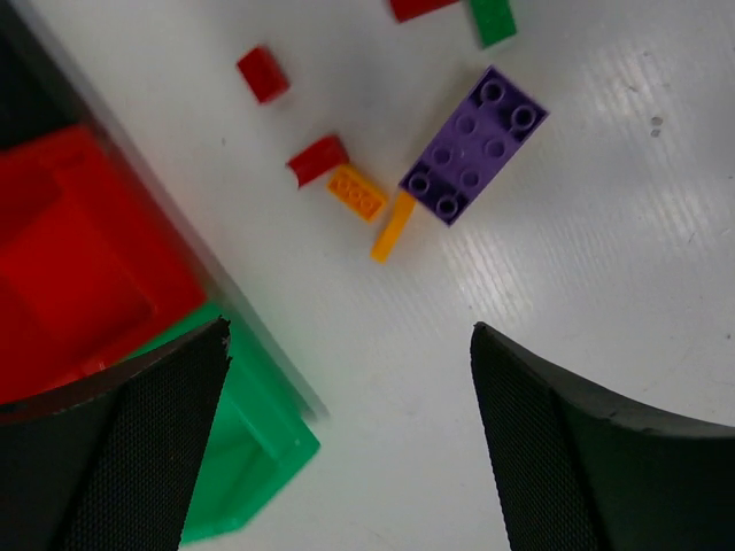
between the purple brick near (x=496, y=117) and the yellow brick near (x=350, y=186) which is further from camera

The yellow brick

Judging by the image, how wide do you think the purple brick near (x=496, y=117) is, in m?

0.031 m

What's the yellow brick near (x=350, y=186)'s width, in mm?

18 mm

